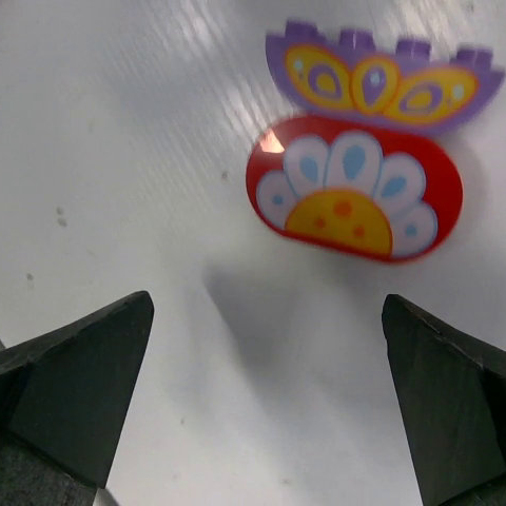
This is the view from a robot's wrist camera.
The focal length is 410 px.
The separation between the fingertips and the purple lego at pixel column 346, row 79 measures 7.9 centimeters.
Relative to the end effector, the rounded purple brick at pixel column 421, row 44 falls on the right.
From the lens, the rounded purple brick at pixel column 421, row 44 is about 13.0 centimeters away.
